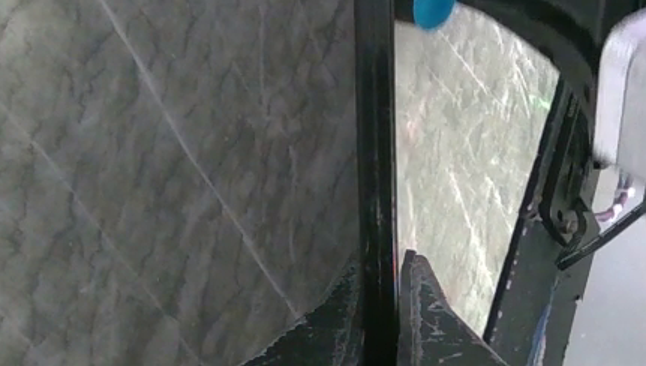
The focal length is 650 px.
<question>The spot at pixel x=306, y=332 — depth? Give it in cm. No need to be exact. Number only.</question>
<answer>10</answer>
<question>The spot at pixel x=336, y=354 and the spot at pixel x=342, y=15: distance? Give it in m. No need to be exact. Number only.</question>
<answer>0.22</answer>
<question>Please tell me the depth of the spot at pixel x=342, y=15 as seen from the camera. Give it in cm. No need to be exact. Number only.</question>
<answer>28</answer>
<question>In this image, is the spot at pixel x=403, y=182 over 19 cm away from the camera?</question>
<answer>yes</answer>
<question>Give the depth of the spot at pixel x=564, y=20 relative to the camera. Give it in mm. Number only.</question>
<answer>228</answer>
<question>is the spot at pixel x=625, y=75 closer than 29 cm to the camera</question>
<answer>yes</answer>
